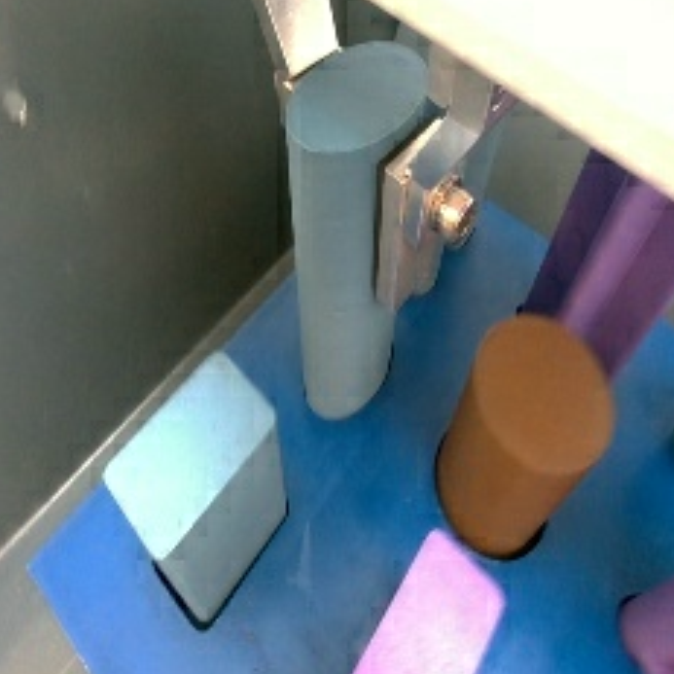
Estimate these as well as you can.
Prompt: how far away is the point at (401,512) from the camera in this shot
Response: about 166mm

Prompt: how far away is the point at (424,520) from the camera in this shot
Response: about 165mm

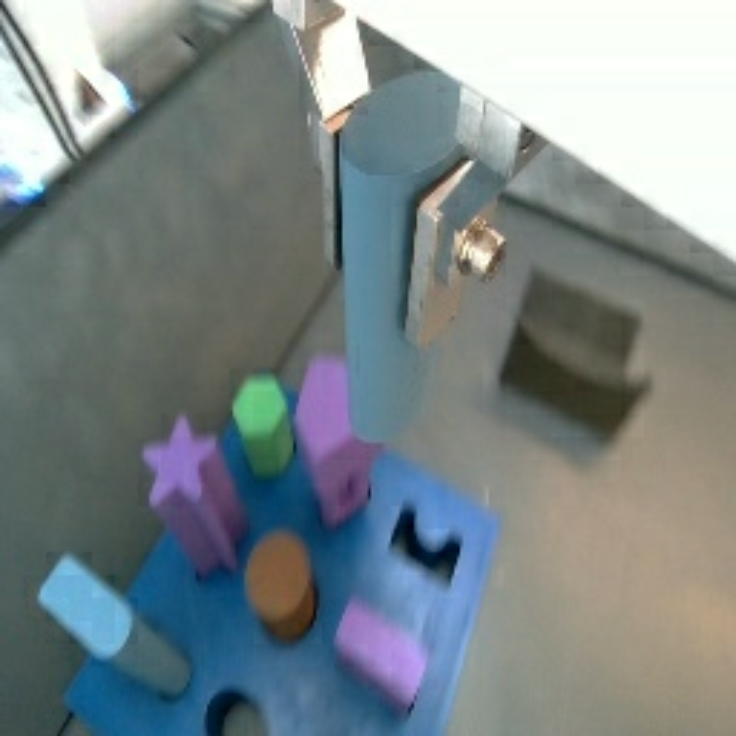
Prompt: how far away is the point at (96,389) from the camera in this shot
Response: about 356mm

Prompt: how far away is the point at (725,409) from the camera in this shot
Response: about 461mm

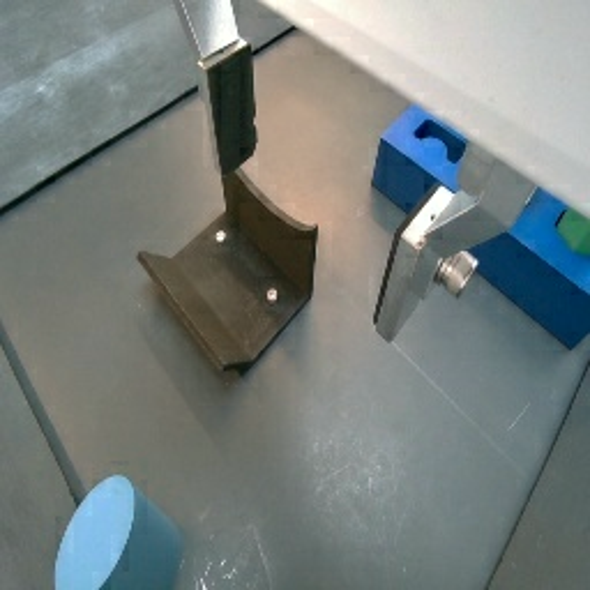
Prompt: how far away is the point at (356,328) from the camera in this shot
Response: about 330mm

Prompt: how far away is the point at (40,220) from the camera in this shot
Response: about 385mm

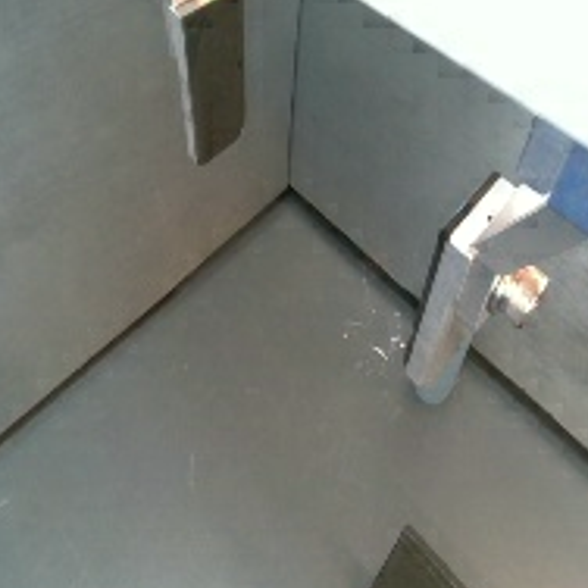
Prompt: how far away is the point at (451,423) from the camera in this shot
Response: about 318mm

Prompt: how far away is the point at (79,136) from the camera in this shot
Response: about 322mm

